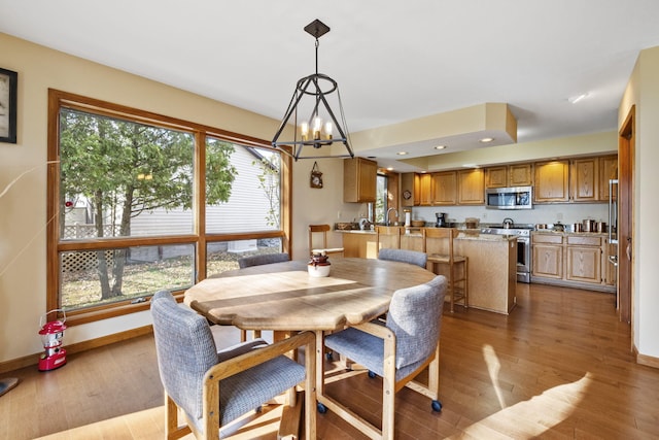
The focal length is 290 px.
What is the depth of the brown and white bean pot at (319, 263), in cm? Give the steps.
Endpoints: (319, 252), (319, 277)
True span ≈ 17.6 cm
Span in pixels = 277 - 252 = 25 px
Depth = focal length · true span / span in pixels = 290 · 17.6 / 25 = 204.2 cm
